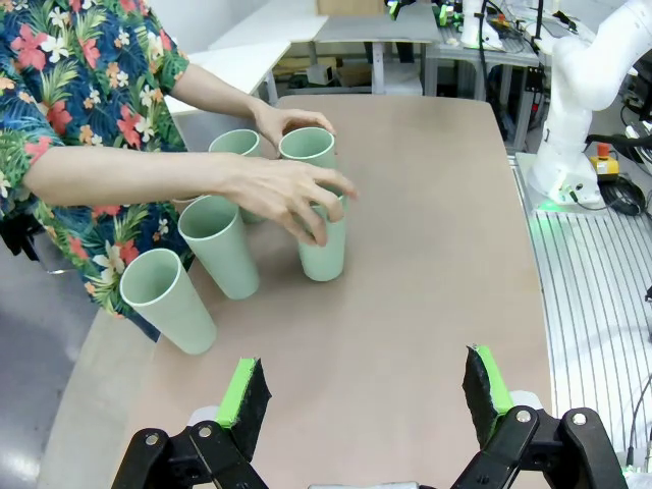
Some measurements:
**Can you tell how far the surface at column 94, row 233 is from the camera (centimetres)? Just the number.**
53.3

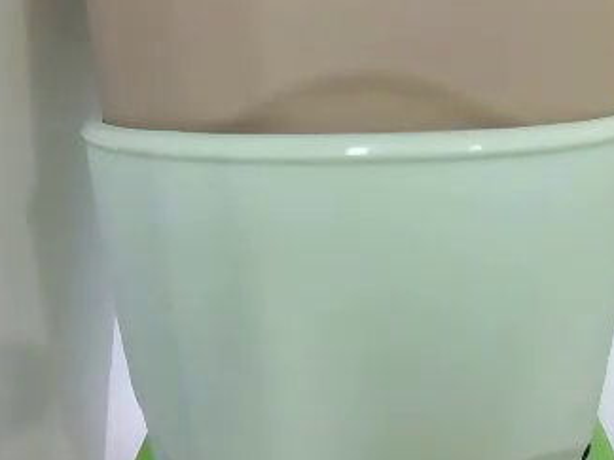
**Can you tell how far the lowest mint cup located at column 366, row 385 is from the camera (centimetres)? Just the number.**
7.0

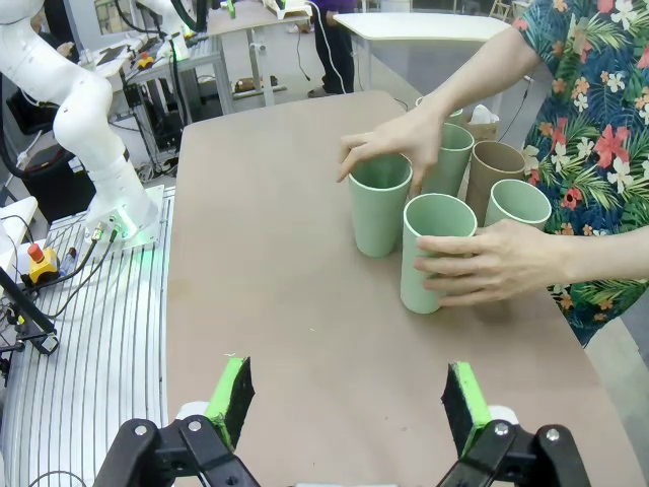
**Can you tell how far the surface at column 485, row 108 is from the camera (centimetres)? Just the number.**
226.3

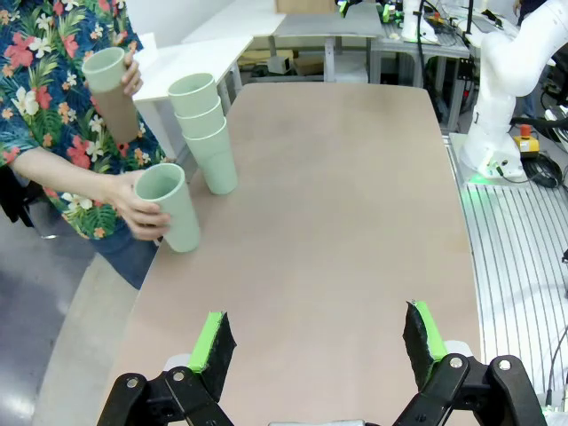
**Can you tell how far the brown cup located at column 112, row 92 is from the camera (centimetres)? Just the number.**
50.5

